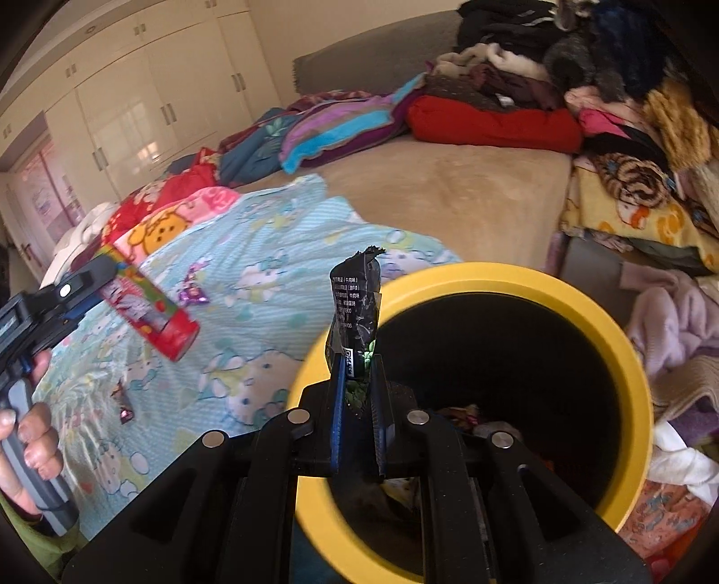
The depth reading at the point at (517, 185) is 424 millimetres.
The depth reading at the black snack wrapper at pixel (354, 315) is 115 millimetres.
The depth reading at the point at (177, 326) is 143 millimetres.
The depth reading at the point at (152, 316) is 134 millimetres.
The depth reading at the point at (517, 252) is 421 millimetres.
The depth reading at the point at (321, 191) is 546 millimetres.
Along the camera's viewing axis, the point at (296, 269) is 343 millimetres out.
